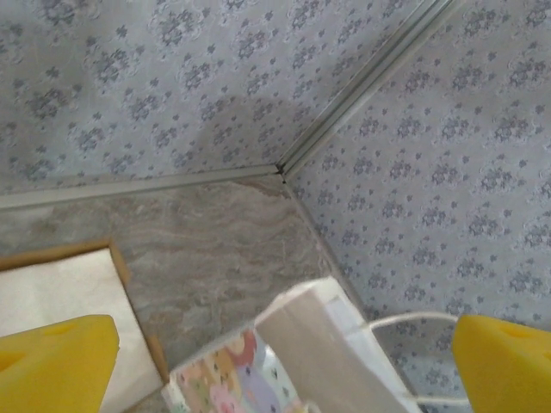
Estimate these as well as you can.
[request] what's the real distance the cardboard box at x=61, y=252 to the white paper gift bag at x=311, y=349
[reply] 33.8cm.
